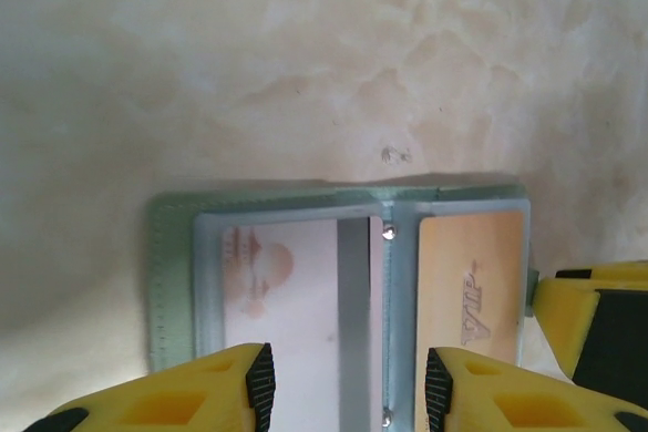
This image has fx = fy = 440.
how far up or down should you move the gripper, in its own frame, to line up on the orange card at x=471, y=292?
Down 31 millimeters
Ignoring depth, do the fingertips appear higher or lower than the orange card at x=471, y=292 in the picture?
Lower
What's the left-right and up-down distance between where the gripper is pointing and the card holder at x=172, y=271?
Left 51 millimeters, then up 2 millimeters
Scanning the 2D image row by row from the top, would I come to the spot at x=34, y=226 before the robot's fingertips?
Yes
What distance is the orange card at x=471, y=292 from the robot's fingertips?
88 millimeters
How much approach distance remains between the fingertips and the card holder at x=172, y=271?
33 millimeters
